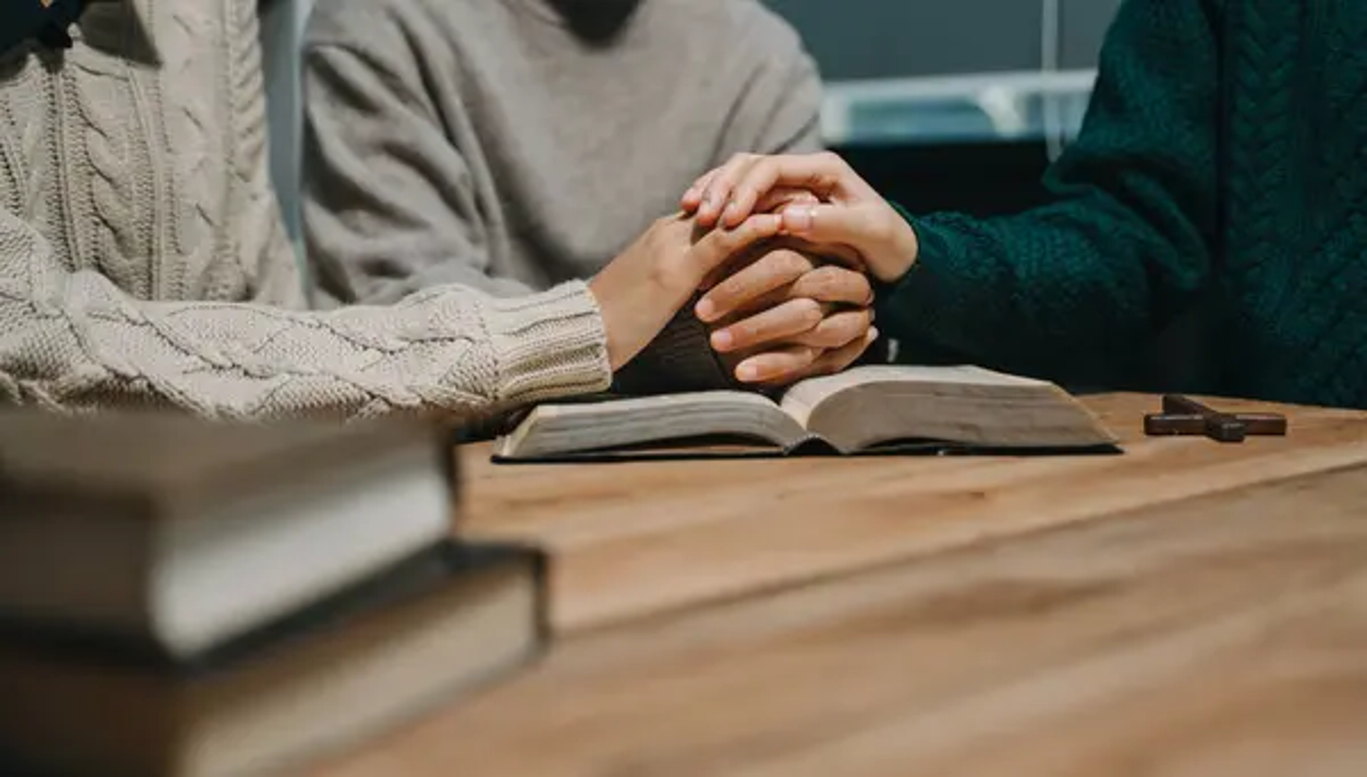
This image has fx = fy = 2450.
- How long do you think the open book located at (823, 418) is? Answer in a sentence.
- The longest visible dimension of the open book located at (823, 418) is 29 centimetres.
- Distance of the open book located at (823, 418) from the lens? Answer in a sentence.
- Along the camera's viewing axis, the open book located at (823, 418) is 123 centimetres out.
